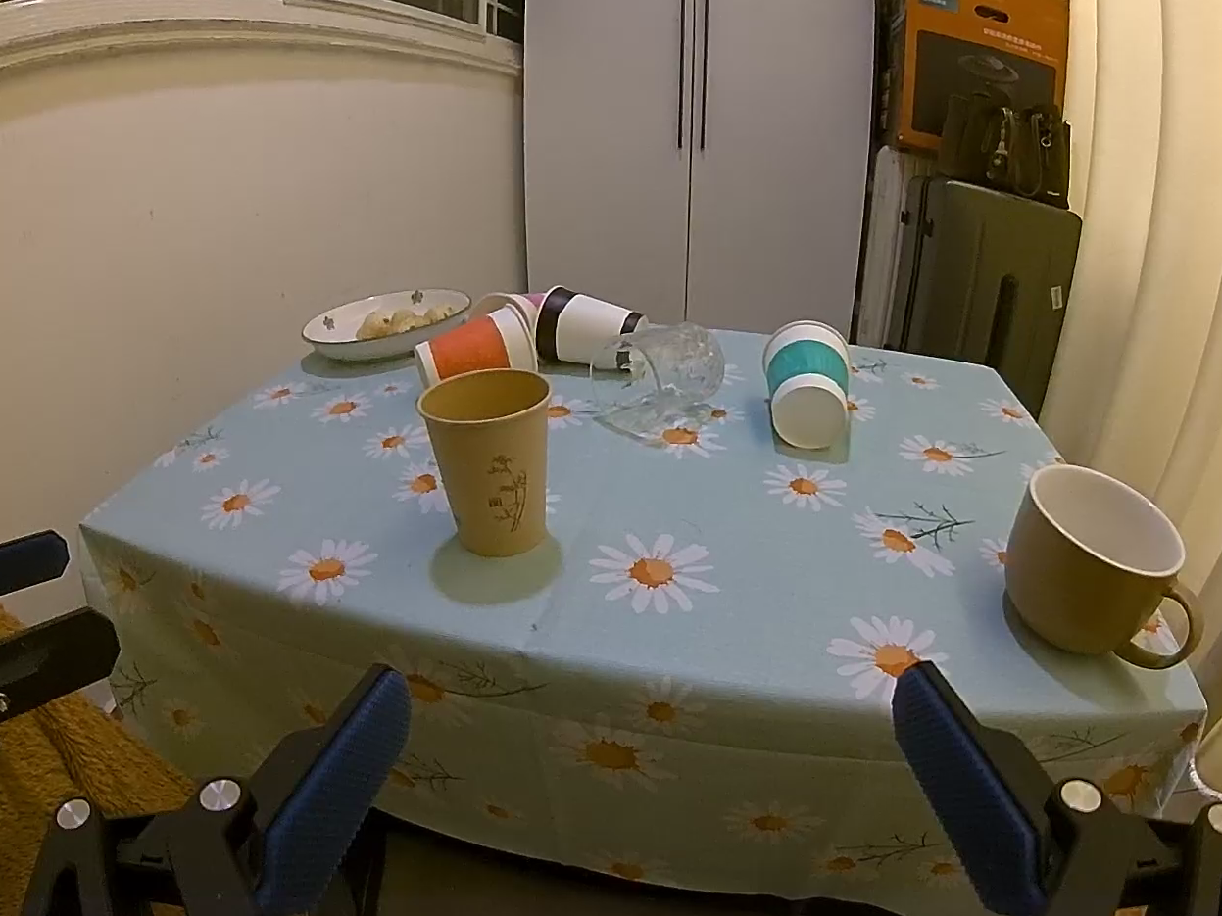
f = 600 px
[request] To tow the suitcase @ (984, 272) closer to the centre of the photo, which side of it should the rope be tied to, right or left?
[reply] Left.
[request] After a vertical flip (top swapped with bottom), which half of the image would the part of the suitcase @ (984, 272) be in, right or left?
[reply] Right.
